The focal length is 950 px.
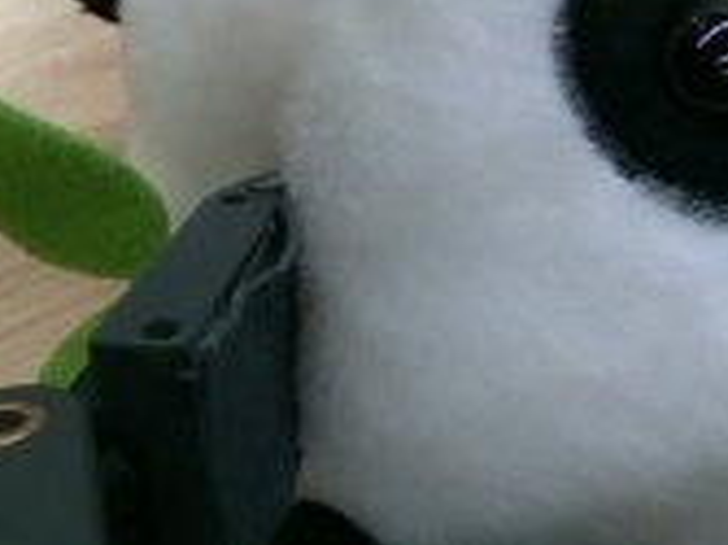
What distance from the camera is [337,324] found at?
93 mm

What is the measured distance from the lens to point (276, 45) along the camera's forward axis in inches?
4.31

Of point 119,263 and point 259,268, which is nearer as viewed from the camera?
point 259,268

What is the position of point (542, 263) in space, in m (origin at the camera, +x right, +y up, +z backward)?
(0.019, 0.001, -0.096)

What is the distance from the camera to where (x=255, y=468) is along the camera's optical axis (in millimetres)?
82

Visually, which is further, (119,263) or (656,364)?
(119,263)

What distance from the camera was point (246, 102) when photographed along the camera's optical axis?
0.356 feet

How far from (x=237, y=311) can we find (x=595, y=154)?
0.041 m

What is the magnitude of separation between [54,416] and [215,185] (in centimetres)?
5.0

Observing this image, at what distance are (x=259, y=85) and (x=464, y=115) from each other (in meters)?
0.024

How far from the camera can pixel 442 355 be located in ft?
0.328

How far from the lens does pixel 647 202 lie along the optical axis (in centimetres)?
9.4

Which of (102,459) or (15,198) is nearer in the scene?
(102,459)

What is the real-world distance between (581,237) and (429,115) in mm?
20

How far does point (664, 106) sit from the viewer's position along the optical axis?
0.095 metres

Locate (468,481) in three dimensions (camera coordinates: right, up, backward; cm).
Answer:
(1.1, -2.2, -10.0)

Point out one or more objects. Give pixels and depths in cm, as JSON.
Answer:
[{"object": "green felt leaf", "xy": [41, 172], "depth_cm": 12.5}]

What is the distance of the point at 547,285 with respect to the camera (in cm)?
9.6
